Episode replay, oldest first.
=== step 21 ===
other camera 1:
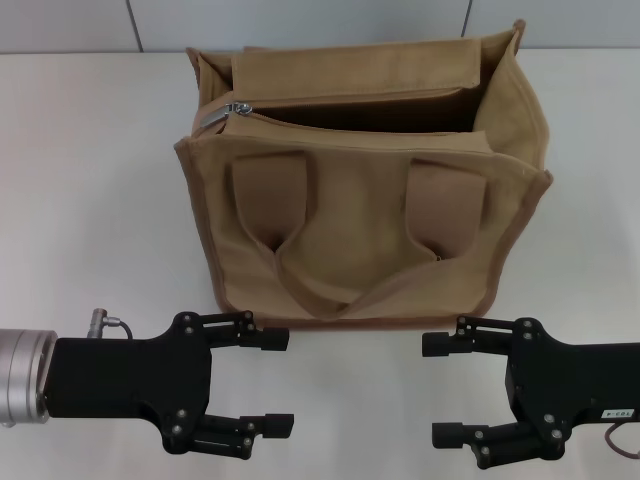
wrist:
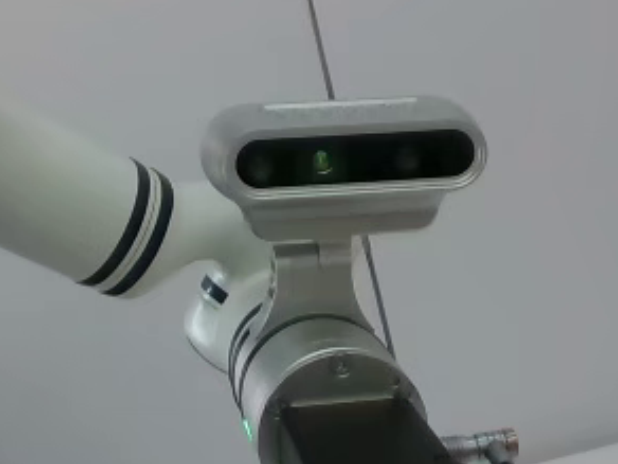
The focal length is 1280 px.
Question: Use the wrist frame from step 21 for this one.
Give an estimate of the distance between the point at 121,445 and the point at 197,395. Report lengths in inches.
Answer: That's roughly 2.5 in.

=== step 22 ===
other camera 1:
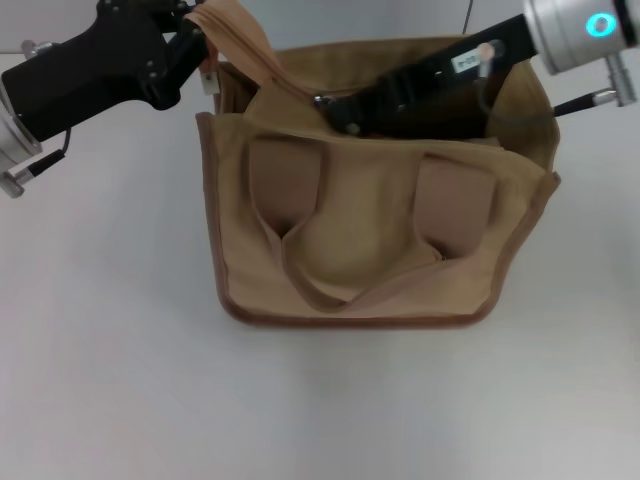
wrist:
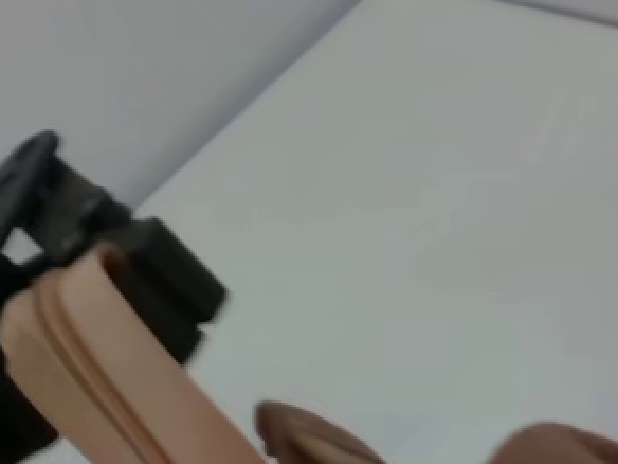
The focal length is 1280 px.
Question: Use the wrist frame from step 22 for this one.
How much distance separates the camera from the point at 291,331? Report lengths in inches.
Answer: The depth is 25.0 in.

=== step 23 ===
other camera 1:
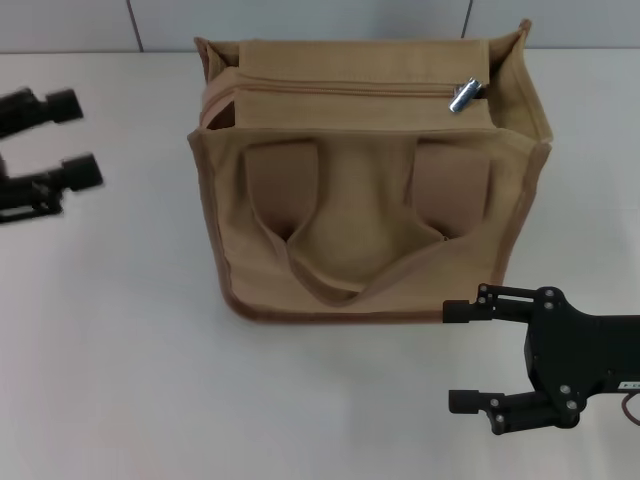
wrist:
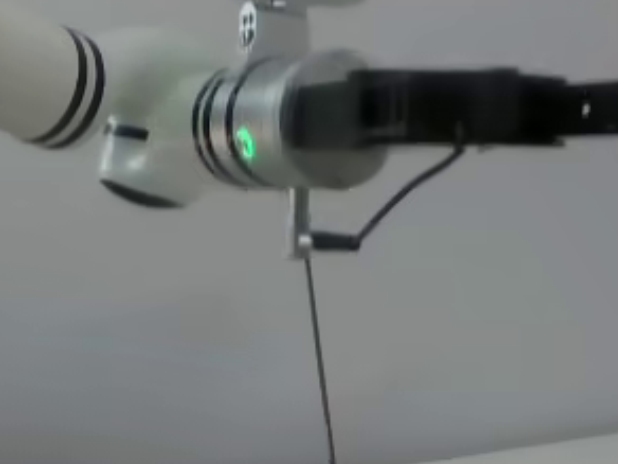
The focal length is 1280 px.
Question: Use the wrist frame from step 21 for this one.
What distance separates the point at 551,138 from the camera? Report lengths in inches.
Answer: Around 35.4 in.

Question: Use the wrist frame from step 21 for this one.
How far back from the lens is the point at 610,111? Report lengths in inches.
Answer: Around 35.6 in.

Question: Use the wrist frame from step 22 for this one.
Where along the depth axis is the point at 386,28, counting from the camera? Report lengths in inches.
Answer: I'd say 31.4 in.

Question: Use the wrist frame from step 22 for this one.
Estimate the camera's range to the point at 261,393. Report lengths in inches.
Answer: Estimated at 24.2 in.

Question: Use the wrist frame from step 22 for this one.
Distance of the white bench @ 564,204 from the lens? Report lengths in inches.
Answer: Around 23.4 in.

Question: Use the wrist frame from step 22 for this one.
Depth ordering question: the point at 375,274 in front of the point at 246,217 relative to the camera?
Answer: Yes.

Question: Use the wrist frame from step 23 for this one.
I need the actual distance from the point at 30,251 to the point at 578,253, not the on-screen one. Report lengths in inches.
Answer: I get 15.3 in.

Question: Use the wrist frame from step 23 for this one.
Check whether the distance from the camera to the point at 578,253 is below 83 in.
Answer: Yes.

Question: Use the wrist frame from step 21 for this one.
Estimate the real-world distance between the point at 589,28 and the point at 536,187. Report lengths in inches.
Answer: Roughly 4.5 in in a straight line.

